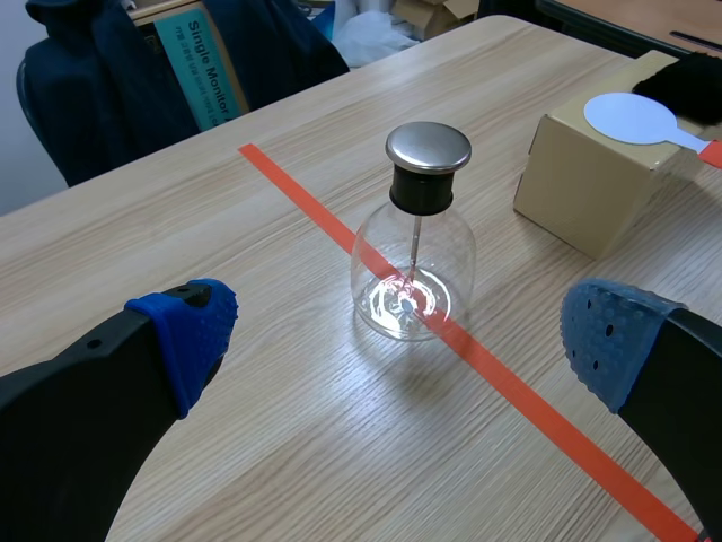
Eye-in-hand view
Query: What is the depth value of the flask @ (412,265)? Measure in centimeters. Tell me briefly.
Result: In camera coordinates, the flask @ (412,265) has a depth of 30.2 cm.
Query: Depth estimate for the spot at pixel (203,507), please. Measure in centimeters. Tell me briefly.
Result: Seen from the camera, the spot at pixel (203,507) lies at a depth of 27.9 cm.
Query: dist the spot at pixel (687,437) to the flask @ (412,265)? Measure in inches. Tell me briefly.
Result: As the crow flies, the spot at pixel (687,437) to the flask @ (412,265) is 8.9 in.
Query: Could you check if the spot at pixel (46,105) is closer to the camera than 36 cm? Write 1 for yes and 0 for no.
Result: 0
